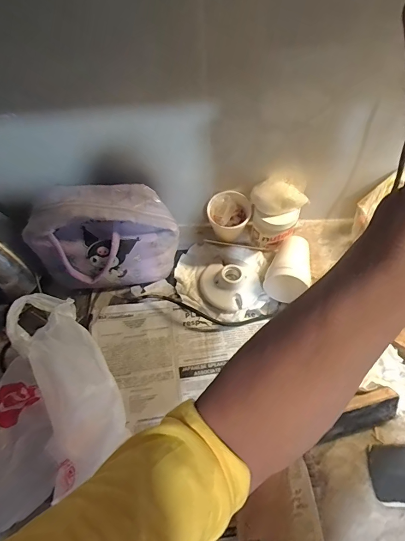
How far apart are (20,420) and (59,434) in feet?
0.223

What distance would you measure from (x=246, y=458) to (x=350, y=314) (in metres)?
0.149

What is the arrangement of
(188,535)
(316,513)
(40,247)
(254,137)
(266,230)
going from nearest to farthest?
(188,535), (316,513), (40,247), (266,230), (254,137)

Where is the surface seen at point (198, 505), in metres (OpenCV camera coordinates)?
(-0.002, 0.147, 0.228)

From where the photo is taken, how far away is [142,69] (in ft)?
2.693

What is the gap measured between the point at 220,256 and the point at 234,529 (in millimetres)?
426

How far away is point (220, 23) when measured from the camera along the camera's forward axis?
77.6cm

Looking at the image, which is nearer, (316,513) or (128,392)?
(316,513)

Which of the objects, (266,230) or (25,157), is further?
(25,157)

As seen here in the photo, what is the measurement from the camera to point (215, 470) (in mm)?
241

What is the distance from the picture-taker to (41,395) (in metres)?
0.512

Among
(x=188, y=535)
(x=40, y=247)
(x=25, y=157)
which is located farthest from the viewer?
(x=25, y=157)

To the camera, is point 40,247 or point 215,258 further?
point 215,258

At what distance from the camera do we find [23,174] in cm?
88.3

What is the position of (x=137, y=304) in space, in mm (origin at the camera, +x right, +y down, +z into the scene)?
(-117, 61, 654)

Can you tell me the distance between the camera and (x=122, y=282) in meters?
0.655

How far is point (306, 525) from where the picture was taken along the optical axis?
494 mm

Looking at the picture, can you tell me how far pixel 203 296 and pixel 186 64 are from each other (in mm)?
520

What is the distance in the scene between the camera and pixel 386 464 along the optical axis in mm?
531

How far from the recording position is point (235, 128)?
0.940m

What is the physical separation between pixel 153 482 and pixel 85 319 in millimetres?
471

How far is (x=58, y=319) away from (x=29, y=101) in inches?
17.22

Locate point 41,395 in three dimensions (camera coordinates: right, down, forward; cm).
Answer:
(-22.6, 17.5, 51.1)
